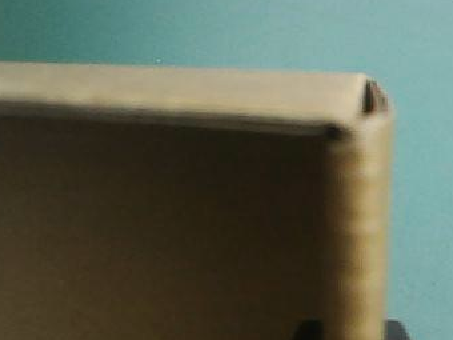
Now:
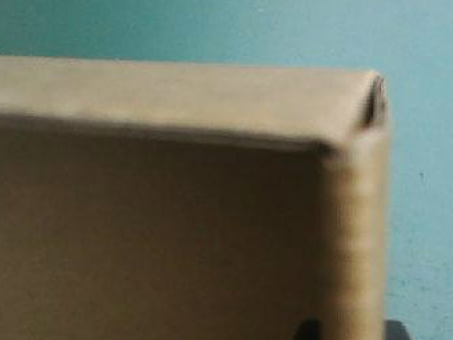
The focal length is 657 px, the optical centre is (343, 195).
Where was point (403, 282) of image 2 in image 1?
hidden
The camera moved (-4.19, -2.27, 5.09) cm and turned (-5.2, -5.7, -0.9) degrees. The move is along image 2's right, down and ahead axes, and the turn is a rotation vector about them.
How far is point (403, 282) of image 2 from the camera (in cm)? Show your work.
Same point in image 1: hidden, so can't triangulate
Estimated depth: about 38.6 cm
